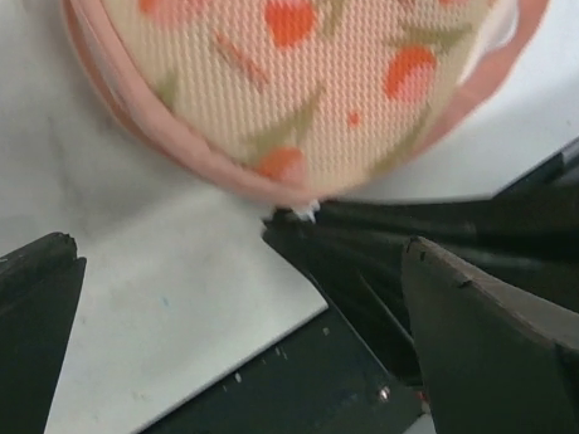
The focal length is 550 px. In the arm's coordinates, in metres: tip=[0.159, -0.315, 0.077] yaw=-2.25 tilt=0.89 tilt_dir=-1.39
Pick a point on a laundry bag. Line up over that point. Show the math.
Laundry bag: at (305, 10)
Where the gripper would land: (129, 193)
Offset right in the picture ≈ 0.046 m
Offset up in the picture ≈ 0.064 m
Picture right, in the arm's axes = (cos(yaw), sin(yaw)) = (cos(-2.25), sin(-2.25)) = (-0.628, -0.778)
Picture up, in the arm's axes = (-sin(yaw), cos(yaw)) = (0.778, -0.628)
Move = offset right × picture right + offset up × picture up = 0.046 × (-0.628, -0.778) + 0.064 × (0.778, -0.628) = (0.021, -0.076) m
New position = tip + move = (0.159, -0.315) + (0.021, -0.076) = (0.180, -0.391) m
Distance to move = √(0.021² + (-0.076)²) = 0.079 m
Lined up before moving (within 0.02 m)? 0.079 ≥ 0.02, so no
